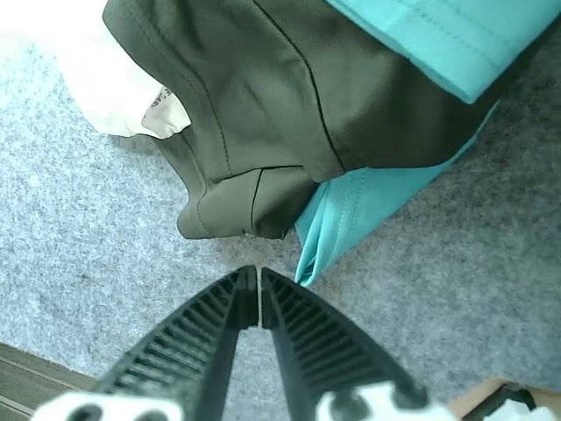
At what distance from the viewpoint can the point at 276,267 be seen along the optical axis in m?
0.218

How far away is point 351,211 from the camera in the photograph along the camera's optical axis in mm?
179

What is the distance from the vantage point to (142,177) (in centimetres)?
23.3

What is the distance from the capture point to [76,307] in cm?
26.0

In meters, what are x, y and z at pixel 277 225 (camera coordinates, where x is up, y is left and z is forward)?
(-0.009, -0.003, 0.189)

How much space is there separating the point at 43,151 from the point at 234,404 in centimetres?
19.3

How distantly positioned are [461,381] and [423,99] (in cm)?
14.2

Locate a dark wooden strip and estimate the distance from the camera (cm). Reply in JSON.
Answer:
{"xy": [25, 394], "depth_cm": 106.4}

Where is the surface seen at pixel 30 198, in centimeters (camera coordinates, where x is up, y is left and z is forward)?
(0.5, 15.4, 25.6)

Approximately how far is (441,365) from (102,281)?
20.0 cm

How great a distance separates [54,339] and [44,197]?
0.096 meters

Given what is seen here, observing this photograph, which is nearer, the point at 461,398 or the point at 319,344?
the point at 319,344

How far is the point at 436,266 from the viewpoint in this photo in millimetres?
192

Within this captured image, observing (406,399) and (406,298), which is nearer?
(406,399)

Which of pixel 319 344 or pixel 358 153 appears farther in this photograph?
pixel 358 153

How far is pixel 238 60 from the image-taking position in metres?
0.161

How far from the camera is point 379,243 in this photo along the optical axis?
0.198m

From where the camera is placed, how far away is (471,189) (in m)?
0.185
